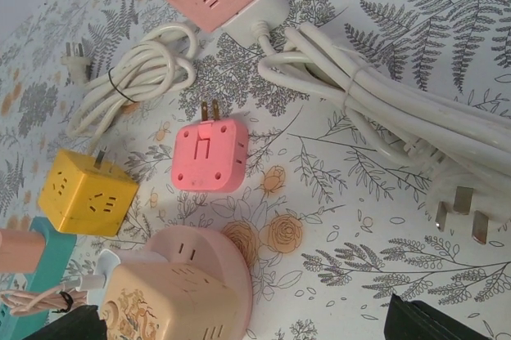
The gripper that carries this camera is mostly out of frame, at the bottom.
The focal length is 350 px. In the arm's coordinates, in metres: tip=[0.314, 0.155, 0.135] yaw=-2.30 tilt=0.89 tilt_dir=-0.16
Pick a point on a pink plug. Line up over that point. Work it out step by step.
Pink plug: at (211, 147)
Going straight down, the gripper lands at: (381, 308)
Gap right in the image ≈ -0.109 m
Gap up in the image ≈ 0.117 m
Image right, in the arm's axes = (cos(yaw), sin(yaw)) = (cos(-2.30), sin(-2.30)) = (-0.666, -0.746)
Image up, in the arm's axes = (-sin(yaw), cos(yaw)) = (0.746, -0.666)
Move = gap right * image right + gap up * image up = -0.109 * (-0.666, -0.746) + 0.117 * (0.746, -0.666) = (0.160, 0.003) m
Target = tip + move = (0.314, 0.155) + (0.160, 0.003) = (0.474, 0.158) m
Length of the move = sqrt(0.160^2 + 0.003^2) = 0.160 m
Lined up already (within 0.02 m)? 0.160 >= 0.02, so no
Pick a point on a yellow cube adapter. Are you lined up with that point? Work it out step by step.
Yellow cube adapter: at (88, 191)
Going straight down, the gripper lands at: (381, 308)
Gap right in the image ≈ -0.222 m
Gap up in the image ≈ 0.094 m
Image right, in the arm's axes = (cos(yaw), sin(yaw)) = (cos(-2.30), sin(-2.30)) = (-0.666, -0.746)
Image up, in the arm's axes = (-sin(yaw), cos(yaw)) = (0.746, -0.666)
Move = gap right * image right + gap up * image up = -0.222 * (-0.666, -0.746) + 0.094 * (0.746, -0.666) = (0.218, 0.103) m
Target = tip + move = (0.314, 0.155) + (0.218, 0.103) = (0.532, 0.258) m
Length of the move = sqrt(0.218^2 + 0.103^2) = 0.241 m
Lined up (within 0.02 m)? 0.241 >= 0.02, so no
